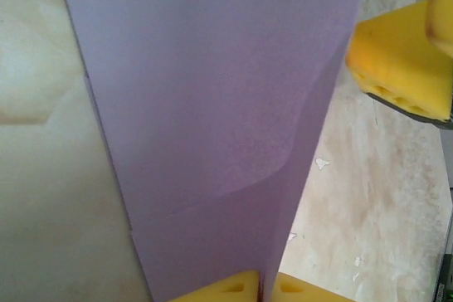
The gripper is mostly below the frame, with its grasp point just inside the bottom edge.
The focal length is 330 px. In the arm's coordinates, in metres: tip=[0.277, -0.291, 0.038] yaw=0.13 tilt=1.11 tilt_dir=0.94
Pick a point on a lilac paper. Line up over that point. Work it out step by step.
Lilac paper: at (212, 62)
Spot straight below the gripper: (206, 283)
Offset right in the picture ≈ -0.022 m
Offset up in the picture ≈ 0.062 m
Picture right, in the arm's axes = (cos(yaw), sin(yaw)) = (cos(0.13), sin(0.13)) = (0.992, 0.130)
Picture up, in the arm's axes = (-sin(yaw), cos(yaw)) = (-0.130, 0.992)
Move = offset right · picture right + offset up · picture up = -0.022 · (0.992, 0.130) + 0.062 · (-0.130, 0.992) = (-0.030, 0.059) m
New position = tip + move = (0.277, -0.291) + (-0.030, 0.059) = (0.247, -0.232) m
Distance to move = √((-0.030)² + 0.059²) = 0.066 m
Lined up to begin with (within 0.02 m)? 0.066 ≥ 0.02, so no
